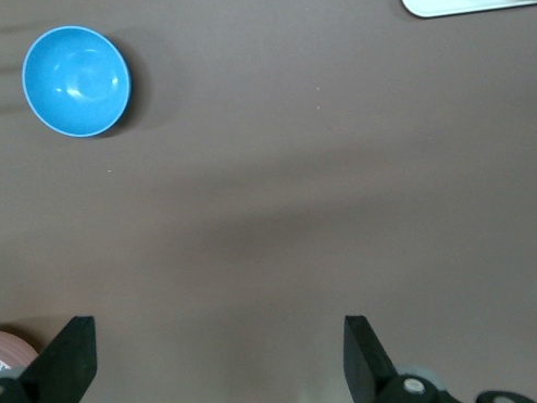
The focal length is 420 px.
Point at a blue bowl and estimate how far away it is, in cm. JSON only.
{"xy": [76, 82], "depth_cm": 55.5}
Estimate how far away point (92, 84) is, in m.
0.557
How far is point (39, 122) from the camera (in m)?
0.581
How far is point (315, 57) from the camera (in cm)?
54.3
